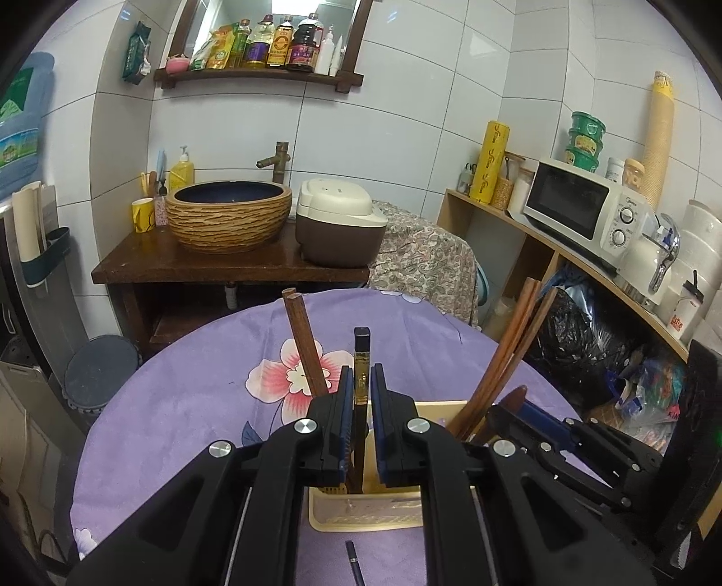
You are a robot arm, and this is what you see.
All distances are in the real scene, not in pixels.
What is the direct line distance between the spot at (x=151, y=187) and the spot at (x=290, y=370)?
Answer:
About 89.8 centimetres apart.
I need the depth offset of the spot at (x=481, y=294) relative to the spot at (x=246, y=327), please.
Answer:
65.4 centimetres farther.
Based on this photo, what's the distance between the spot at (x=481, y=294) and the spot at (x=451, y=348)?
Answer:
68.6 centimetres or so.
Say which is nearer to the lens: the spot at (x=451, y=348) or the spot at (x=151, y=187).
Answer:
The spot at (x=451, y=348).
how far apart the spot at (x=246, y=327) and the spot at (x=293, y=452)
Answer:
It's about 39.0 centimetres.
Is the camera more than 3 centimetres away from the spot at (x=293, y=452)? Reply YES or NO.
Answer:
YES
